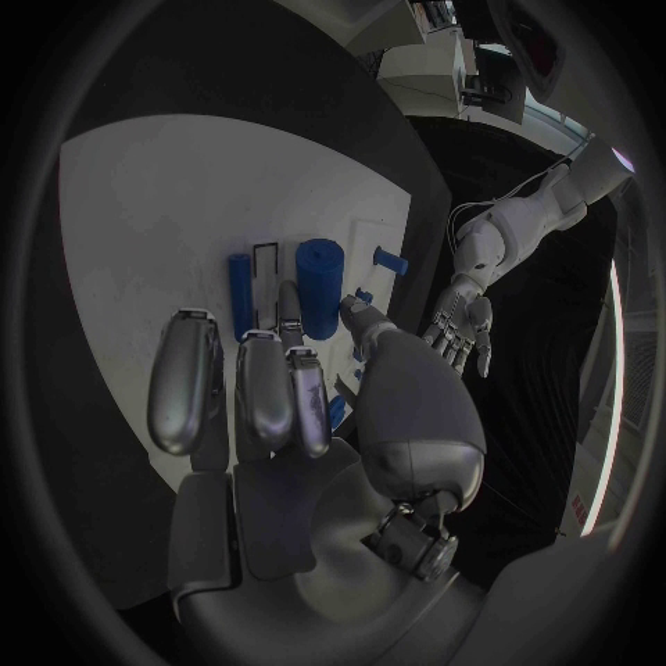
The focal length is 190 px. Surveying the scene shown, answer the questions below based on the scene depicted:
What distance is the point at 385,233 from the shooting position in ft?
0.80

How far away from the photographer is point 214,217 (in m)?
0.09

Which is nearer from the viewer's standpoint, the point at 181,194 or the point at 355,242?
the point at 181,194

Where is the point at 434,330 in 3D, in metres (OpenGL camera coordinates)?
(0.179, 0.001, -0.286)

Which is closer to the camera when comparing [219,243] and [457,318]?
[219,243]

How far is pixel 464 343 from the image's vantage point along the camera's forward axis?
281 mm

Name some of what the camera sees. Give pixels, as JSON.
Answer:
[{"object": "blue cylinder", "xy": [321, 287]}]

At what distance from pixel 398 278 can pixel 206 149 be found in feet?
1.13

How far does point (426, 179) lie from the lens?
0.30 metres

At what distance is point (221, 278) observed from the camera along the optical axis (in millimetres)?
111

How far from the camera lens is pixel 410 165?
240mm

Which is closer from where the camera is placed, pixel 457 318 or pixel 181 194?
pixel 181 194

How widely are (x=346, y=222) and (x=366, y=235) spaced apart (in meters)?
0.04

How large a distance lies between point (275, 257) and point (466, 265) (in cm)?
34.7

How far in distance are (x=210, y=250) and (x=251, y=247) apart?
30 mm

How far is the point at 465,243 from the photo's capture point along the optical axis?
29.6 centimetres

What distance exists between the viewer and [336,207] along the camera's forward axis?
16.4cm

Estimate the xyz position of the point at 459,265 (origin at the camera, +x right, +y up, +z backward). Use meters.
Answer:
(0.260, 0.105, -0.309)
